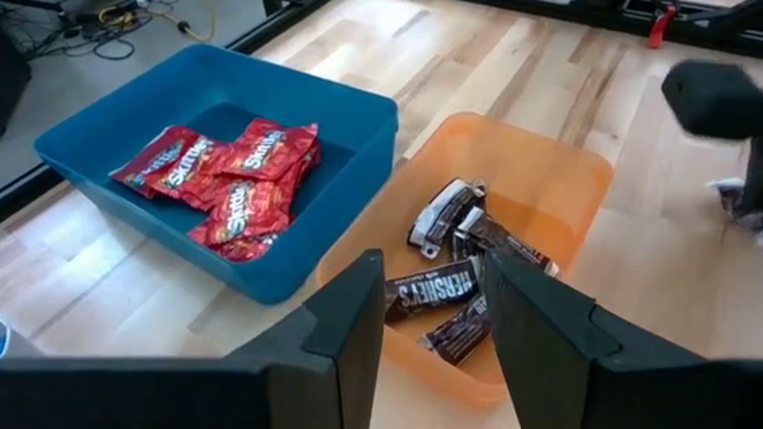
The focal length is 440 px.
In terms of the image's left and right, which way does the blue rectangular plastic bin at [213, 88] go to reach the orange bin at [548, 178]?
Right
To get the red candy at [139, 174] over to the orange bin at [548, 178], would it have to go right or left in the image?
Right
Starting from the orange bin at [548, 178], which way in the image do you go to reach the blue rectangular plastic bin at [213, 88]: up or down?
Up
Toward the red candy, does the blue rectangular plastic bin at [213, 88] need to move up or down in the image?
Down
